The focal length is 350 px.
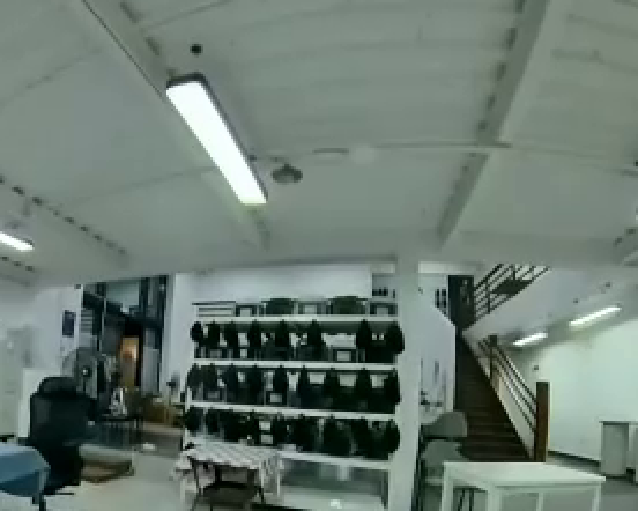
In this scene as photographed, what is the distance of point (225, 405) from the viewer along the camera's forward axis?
2.976 metres

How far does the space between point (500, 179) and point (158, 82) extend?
2623 millimetres

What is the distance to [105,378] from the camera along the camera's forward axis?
14.768ft

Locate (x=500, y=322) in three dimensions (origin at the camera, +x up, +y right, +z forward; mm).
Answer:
(-876, 2833, 5394)

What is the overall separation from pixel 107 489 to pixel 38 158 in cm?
329.1

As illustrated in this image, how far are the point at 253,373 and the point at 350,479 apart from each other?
1.685 metres

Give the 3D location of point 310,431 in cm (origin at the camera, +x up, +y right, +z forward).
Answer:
(-154.6, -1.1, 289.0)

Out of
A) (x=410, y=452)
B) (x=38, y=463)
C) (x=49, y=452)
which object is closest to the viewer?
(x=38, y=463)

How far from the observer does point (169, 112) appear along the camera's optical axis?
1.988 meters

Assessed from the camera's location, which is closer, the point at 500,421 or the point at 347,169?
the point at 347,169

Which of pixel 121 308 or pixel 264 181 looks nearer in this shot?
pixel 264 181

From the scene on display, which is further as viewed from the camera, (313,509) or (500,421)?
(500,421)

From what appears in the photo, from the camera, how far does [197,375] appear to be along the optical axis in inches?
121.35

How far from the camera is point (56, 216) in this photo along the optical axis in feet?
10.316

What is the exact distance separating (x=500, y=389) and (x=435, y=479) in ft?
9.148

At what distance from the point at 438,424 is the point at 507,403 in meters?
2.308

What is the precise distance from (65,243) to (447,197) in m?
4.135

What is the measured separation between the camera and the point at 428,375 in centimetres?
533.3

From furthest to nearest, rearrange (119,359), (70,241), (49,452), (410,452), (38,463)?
(119,359) → (70,241) → (410,452) → (49,452) → (38,463)

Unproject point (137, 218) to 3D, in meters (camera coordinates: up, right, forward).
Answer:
(0.482, -1.855, 3.450)

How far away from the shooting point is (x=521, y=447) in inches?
180.29

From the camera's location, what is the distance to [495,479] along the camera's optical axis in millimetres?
1601

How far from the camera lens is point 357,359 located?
123.39 inches
